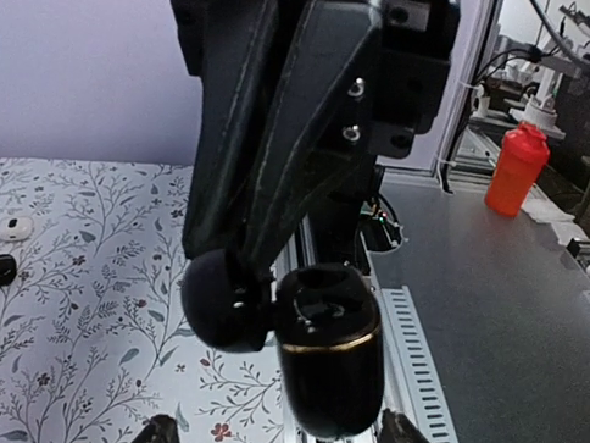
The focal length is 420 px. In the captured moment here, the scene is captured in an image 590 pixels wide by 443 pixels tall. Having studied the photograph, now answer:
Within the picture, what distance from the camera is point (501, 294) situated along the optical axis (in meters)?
0.54

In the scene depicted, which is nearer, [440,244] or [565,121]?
[440,244]

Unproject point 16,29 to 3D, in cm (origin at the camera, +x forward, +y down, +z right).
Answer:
(56.8, -34.2, -49.0)

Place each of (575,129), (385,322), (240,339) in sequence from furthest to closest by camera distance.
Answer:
(575,129) > (385,322) > (240,339)

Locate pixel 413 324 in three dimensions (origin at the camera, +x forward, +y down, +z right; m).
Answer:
(0.476, 0.122, 0.143)

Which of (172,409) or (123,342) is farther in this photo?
(123,342)

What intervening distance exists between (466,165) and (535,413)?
2.008ft

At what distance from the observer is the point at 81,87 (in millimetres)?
649

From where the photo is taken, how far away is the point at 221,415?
13.79 inches

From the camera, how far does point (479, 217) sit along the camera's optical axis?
700mm

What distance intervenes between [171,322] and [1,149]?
0.60m

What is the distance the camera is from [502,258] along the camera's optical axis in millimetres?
611

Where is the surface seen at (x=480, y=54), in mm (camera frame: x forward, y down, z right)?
(648, -294, 331)

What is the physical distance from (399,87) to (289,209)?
0.209ft

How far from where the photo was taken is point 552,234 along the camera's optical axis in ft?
2.28

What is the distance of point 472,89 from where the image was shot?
0.69 meters

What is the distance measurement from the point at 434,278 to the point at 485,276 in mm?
91

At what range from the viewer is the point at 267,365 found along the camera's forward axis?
40.4 centimetres

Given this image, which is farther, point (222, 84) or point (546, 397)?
point (546, 397)

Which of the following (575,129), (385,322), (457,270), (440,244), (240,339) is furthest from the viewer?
(575,129)

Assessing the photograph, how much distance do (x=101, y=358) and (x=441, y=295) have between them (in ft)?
1.38

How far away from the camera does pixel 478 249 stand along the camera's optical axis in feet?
2.04

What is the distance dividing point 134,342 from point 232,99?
366 millimetres
